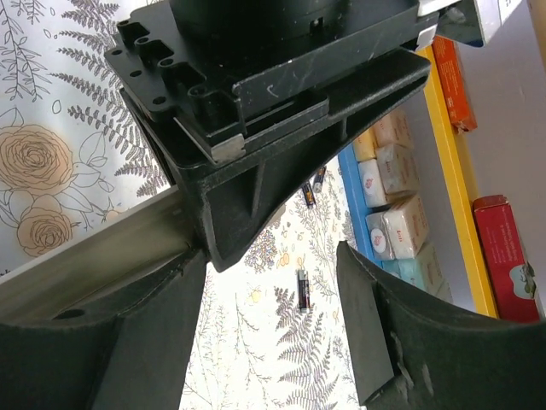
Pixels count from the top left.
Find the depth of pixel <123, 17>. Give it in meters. 0.243 m
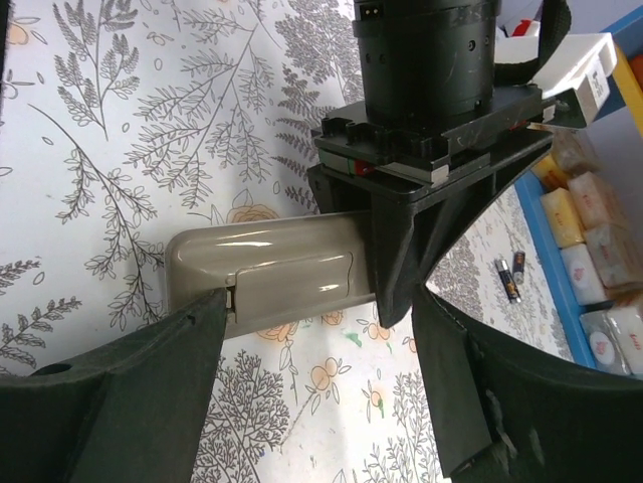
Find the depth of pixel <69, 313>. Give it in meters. 0.144 m
